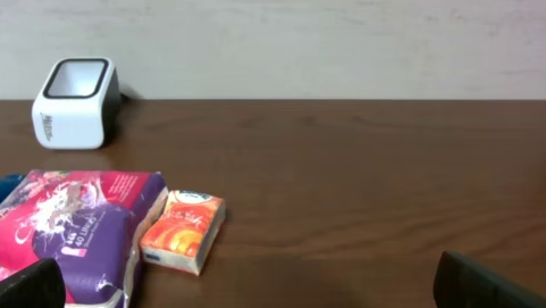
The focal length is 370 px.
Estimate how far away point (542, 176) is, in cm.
41.0
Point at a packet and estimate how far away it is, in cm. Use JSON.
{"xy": [176, 241], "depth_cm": 28.9}
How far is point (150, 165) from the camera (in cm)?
43.6
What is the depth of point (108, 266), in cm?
24.3
